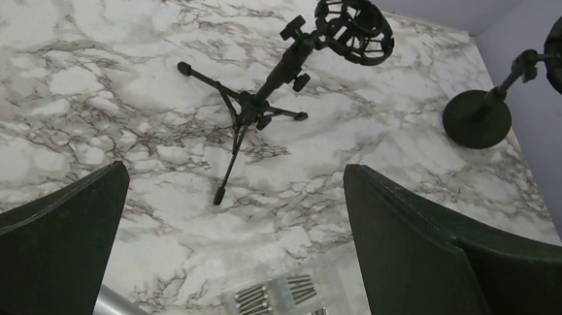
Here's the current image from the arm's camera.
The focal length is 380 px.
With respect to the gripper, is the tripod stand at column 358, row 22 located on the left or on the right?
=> I'm going with right.
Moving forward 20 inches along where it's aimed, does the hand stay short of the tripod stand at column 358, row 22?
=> No.
